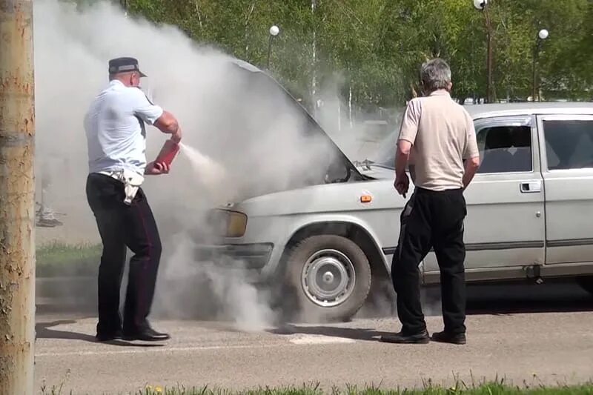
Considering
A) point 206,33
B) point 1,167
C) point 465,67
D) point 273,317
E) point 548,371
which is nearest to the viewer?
point 1,167

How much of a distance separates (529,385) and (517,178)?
4.44 m

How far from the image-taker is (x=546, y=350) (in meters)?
12.9

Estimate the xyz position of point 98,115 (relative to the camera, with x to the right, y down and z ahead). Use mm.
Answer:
(-1433, -589, 12969)

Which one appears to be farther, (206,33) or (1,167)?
(206,33)

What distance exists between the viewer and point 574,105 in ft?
51.7

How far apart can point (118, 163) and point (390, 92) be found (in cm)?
3441

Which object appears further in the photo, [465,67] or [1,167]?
[465,67]

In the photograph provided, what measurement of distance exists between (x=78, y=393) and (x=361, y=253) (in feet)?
14.6

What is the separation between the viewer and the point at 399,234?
14500mm

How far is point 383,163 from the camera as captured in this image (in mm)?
16172

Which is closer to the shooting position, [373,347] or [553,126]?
[373,347]

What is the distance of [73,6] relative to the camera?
16.9 meters

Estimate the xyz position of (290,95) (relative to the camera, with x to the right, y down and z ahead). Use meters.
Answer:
(-0.05, -0.92, 16.09)

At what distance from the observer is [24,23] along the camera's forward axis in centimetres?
654

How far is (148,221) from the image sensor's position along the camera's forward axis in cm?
1314

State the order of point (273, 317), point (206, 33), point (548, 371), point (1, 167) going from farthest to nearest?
1. point (206, 33)
2. point (273, 317)
3. point (548, 371)
4. point (1, 167)

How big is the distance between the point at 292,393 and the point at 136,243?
3536 mm

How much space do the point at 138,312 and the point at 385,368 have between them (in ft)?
7.28

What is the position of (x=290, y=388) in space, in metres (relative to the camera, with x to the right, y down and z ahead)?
(-0.04, 1.10, 10.27)

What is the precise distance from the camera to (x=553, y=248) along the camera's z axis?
1494 cm

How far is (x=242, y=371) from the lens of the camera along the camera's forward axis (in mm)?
11711

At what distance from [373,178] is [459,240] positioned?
2.04 metres
